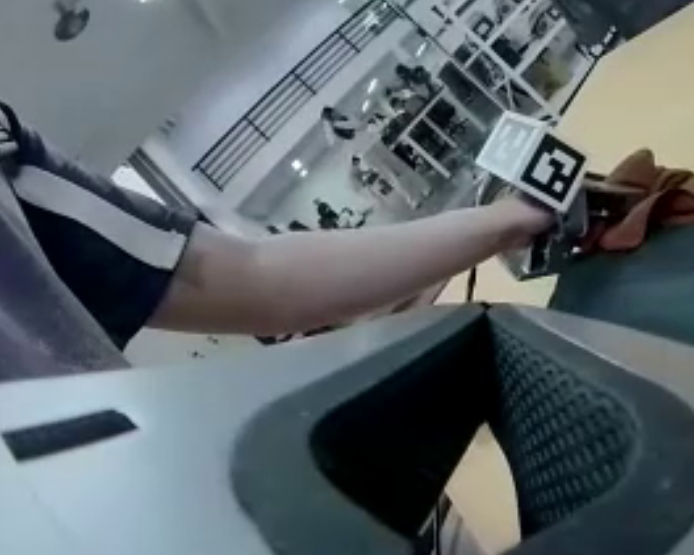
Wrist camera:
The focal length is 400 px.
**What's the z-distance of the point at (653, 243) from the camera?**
Approx. 0.33 m.

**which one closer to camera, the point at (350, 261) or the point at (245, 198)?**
The point at (350, 261).

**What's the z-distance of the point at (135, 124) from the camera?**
Approx. 3.24 m.

